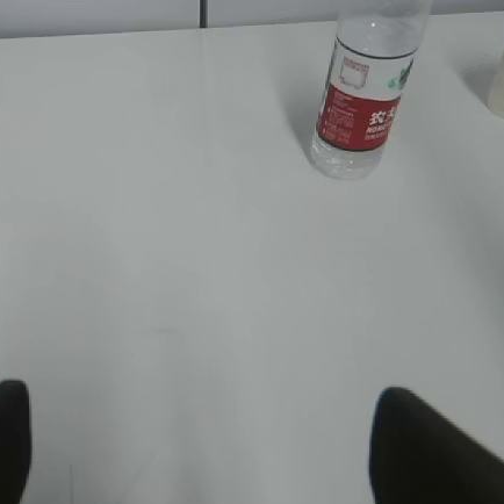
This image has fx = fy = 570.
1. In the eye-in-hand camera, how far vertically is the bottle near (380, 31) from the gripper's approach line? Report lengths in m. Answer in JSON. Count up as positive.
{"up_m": 0.077}
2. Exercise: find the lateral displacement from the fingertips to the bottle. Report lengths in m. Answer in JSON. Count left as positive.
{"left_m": -0.118}
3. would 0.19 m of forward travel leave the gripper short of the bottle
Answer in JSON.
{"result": true}
